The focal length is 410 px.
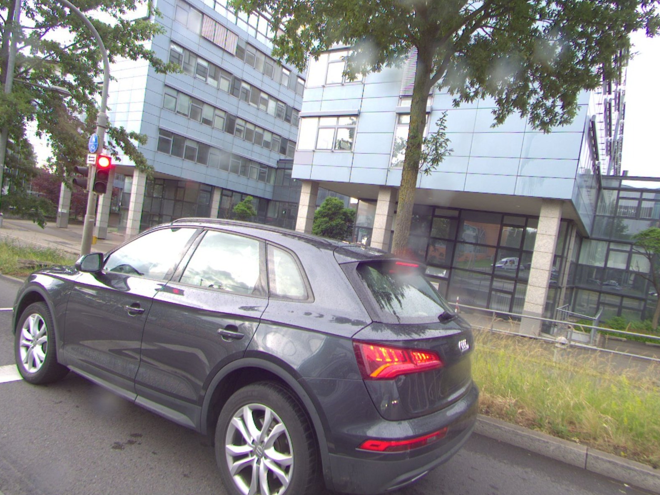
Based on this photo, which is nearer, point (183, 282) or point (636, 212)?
point (183, 282)

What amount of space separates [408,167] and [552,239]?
40.2 ft

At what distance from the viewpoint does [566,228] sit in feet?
72.9

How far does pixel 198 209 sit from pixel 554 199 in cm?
3056

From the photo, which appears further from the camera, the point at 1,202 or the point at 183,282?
the point at 1,202

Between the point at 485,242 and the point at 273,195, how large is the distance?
26.9 meters

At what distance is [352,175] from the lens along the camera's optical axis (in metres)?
20.8

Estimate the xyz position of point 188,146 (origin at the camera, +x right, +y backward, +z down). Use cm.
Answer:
(-1214, -3583, -828)

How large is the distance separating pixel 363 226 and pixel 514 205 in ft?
39.8

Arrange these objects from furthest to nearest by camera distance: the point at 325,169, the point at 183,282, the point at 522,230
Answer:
the point at 522,230
the point at 325,169
the point at 183,282

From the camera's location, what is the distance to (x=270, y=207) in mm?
45464

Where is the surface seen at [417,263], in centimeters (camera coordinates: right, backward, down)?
(66, -306, 12)

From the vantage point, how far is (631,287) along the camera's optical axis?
2607cm

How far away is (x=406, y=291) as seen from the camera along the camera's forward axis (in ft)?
10.8

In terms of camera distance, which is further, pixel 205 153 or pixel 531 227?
pixel 205 153

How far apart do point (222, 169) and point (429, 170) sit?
35.6m

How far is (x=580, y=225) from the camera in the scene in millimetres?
22247

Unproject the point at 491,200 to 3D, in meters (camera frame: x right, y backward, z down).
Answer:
(7.43, -18.68, -2.06)

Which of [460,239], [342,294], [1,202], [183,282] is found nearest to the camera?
[342,294]

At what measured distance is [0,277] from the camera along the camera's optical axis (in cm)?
987

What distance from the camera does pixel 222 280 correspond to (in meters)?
3.34

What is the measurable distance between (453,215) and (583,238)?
33.2 ft

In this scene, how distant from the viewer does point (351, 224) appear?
1247 inches
